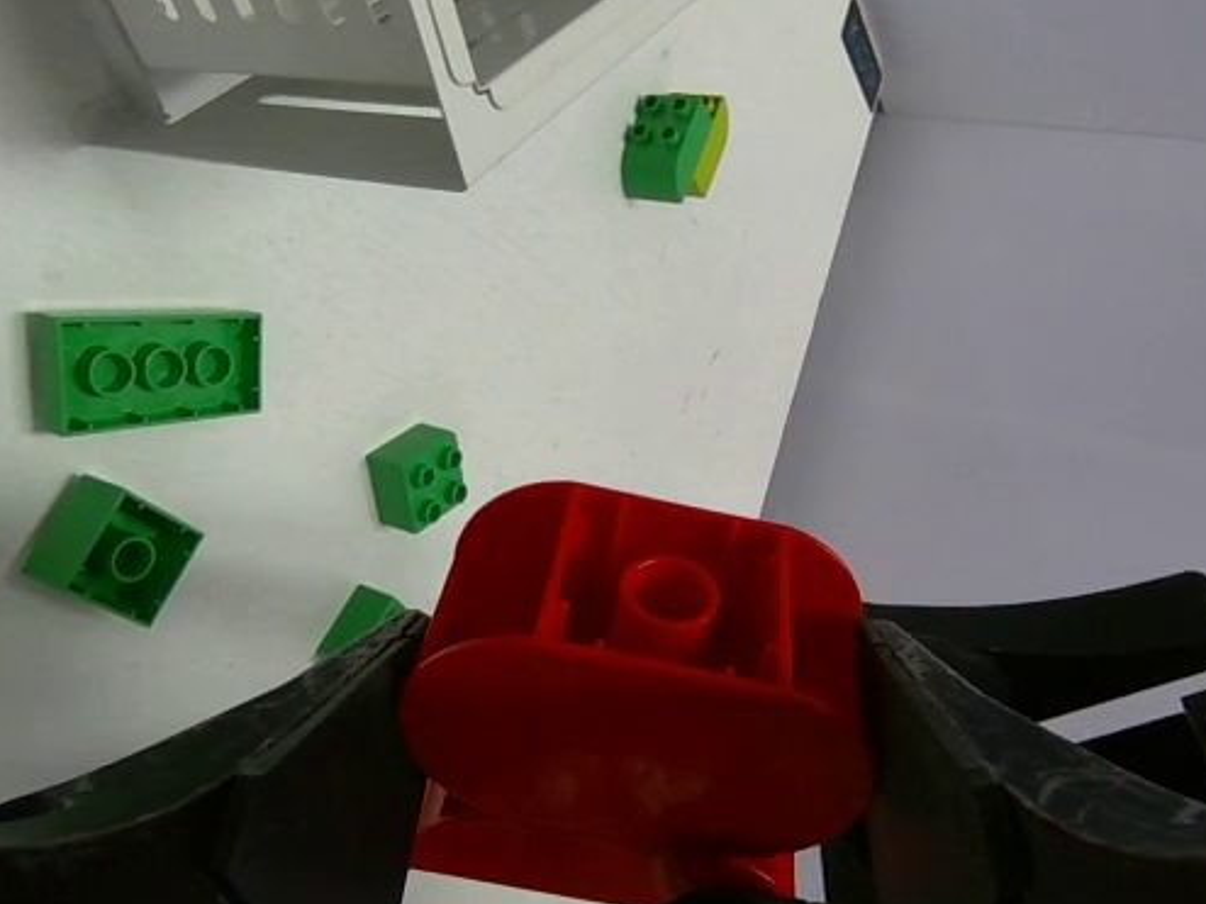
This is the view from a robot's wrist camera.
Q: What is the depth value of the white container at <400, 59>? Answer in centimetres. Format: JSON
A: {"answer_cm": 18}
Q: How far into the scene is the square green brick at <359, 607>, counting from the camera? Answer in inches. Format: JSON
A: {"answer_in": 15}
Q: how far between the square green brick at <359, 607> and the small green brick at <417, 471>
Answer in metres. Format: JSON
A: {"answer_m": 0.06}
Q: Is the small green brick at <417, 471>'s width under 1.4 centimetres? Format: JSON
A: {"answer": false}
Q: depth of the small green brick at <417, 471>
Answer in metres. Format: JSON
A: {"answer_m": 0.37}
